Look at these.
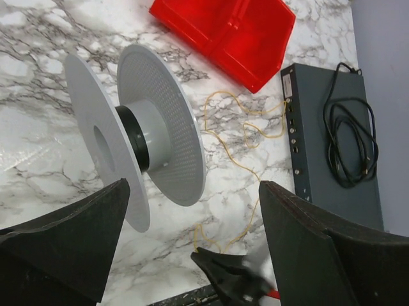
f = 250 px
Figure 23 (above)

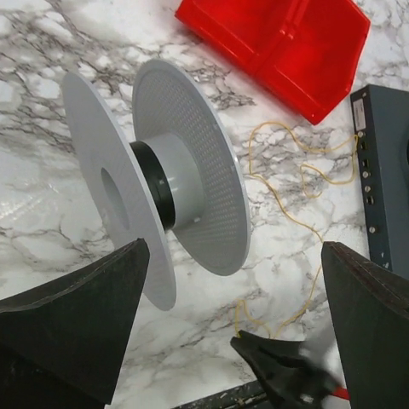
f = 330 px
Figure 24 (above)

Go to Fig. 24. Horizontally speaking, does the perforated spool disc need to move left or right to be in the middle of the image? right
